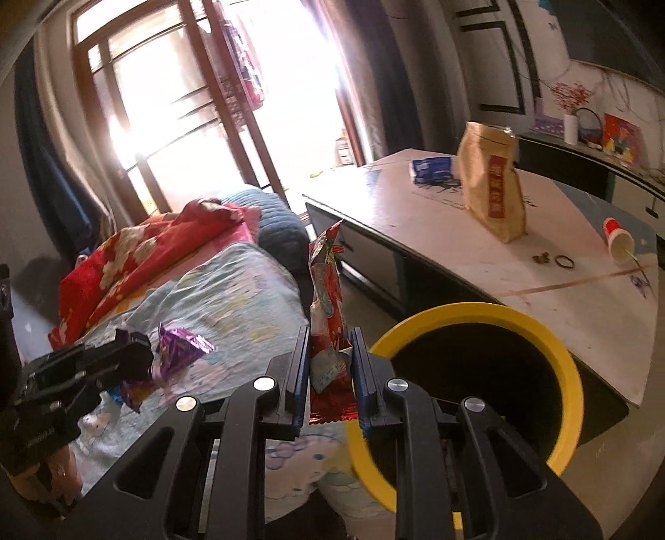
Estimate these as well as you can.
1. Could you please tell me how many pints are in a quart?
There are two pints in a quart.
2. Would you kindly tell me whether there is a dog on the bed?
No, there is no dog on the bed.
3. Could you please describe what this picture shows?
A gripper holds a red wrapper beside a yellow-rimmed bin in a bright room with a bed, a table with a few items on it, and a large window.
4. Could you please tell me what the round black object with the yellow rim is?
It appears to be a trash bin.
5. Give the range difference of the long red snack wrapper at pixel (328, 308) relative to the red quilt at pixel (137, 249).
-50.0 cm.
